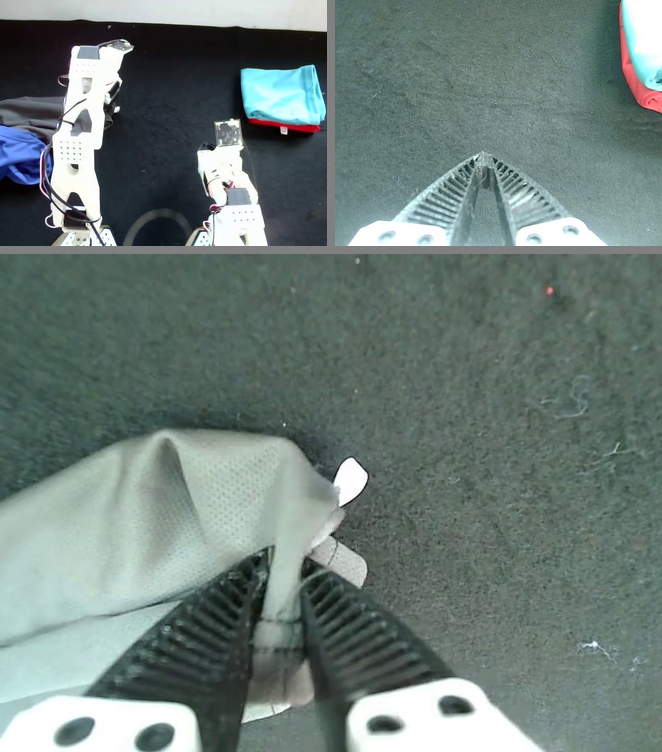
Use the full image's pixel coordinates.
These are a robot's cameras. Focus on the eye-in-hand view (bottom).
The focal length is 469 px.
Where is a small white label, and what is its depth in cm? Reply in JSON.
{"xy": [350, 480], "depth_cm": 15.2}
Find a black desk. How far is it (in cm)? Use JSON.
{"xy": [486, 408], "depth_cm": 14.8}
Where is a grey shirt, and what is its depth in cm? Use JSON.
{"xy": [156, 525], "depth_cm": 14.9}
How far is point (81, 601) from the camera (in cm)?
15.6
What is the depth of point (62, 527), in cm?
14.9
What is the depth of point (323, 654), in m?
0.105
